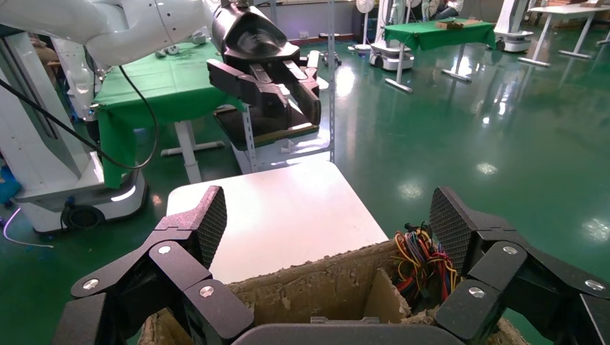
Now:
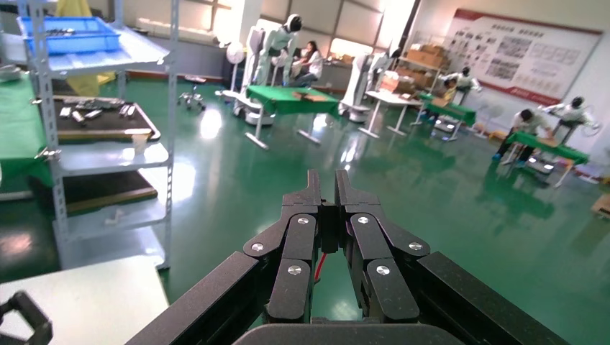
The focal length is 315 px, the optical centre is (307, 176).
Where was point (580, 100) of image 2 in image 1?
out of view
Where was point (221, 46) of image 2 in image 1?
[350, 0]
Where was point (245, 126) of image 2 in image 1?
[383, 74]
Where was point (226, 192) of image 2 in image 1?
[374, 134]
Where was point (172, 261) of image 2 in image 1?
hidden
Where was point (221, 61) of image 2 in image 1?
[350, 16]
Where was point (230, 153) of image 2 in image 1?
[372, 99]
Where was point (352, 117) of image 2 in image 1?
[508, 47]
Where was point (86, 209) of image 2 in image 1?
[266, 141]
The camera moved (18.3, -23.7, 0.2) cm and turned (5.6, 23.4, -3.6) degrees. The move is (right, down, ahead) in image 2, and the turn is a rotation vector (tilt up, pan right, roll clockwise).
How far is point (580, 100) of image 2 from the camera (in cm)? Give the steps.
Match in image 1: out of view, so can't triangulate
Depth by eye ≈ 542.0 cm
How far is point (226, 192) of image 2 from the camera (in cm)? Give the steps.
Match in image 1: (374, 134)
Lens distortion: small
With the camera's turn undone = (374, 134) rotated by (-5.6, -23.4, 3.6) degrees = (245, 166)
Disparity in y = 166 − 192 = -26 px
Pixels from centre = 166 − 176 = -10 px
Depth = (focal length × move down − pixels from centre × move ahead) / disparity = (315 × (-23.7) − (-10) × 0.2) / (-26) = (-7465.5 − (-2)) / (-26) = -7463.5 / (-26) = 287.1 cm
